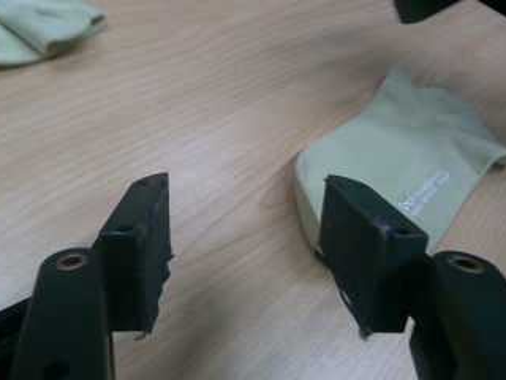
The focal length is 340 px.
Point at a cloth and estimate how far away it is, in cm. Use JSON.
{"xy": [416, 146], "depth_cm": 20.6}
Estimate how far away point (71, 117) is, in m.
0.167
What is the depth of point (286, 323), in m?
0.132
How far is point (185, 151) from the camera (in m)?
0.170
